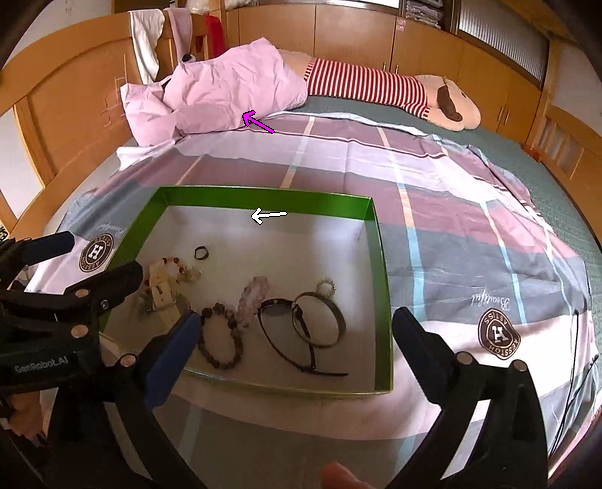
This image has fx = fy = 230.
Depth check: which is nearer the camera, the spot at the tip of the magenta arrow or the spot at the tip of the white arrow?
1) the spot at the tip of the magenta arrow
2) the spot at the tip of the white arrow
2) the spot at the tip of the white arrow
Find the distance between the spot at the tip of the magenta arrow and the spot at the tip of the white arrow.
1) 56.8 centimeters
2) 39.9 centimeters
2) 39.9 centimeters
